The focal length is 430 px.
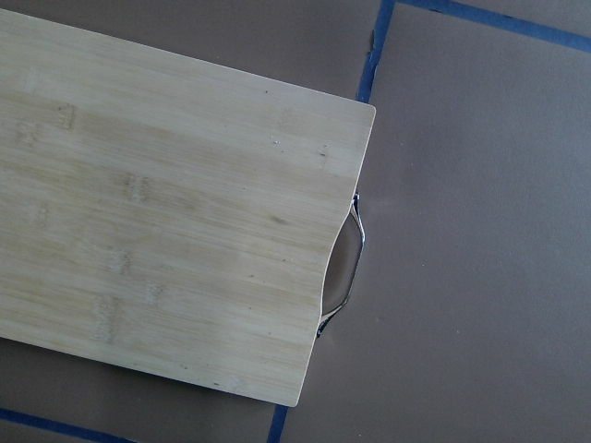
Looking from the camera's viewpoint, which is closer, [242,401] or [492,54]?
[492,54]

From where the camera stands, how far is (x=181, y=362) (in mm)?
341

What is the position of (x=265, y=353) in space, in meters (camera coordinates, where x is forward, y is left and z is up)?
(0.340, 0.025, -0.106)

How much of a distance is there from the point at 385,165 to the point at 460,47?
106 millimetres

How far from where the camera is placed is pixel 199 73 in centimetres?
31.8

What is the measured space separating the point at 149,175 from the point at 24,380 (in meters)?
0.20

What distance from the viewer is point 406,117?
332 millimetres

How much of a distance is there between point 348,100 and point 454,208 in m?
0.12

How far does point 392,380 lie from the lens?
0.35 meters

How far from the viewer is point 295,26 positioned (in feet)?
1.06

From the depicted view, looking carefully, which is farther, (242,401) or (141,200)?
(242,401)

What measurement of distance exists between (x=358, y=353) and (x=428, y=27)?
0.864ft

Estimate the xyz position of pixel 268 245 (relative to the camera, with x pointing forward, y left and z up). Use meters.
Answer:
(0.329, 0.022, -0.019)

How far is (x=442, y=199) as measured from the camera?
1.112 ft

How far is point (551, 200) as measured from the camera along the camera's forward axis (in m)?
0.34

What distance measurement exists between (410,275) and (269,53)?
0.677 feet

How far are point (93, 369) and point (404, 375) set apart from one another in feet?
0.84

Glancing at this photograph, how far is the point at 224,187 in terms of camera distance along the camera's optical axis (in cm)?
32.4

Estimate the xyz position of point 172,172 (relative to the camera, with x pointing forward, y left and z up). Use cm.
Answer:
(32.3, 9.4, 3.6)

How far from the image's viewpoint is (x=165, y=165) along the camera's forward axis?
1.059 ft

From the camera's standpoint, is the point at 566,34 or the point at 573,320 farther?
the point at 573,320
